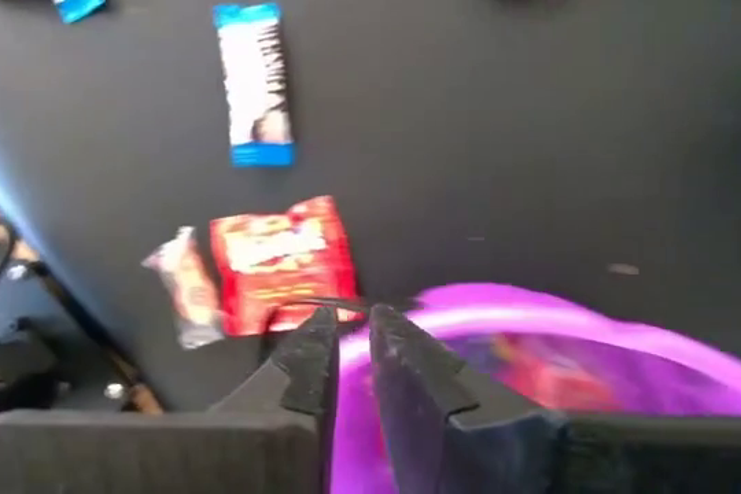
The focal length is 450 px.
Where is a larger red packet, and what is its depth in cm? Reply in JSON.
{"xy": [281, 255], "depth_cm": 26.6}
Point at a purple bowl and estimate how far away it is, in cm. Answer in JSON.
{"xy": [581, 361], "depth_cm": 21.6}
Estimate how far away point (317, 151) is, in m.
0.26
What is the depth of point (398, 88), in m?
0.25
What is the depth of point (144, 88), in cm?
28.4
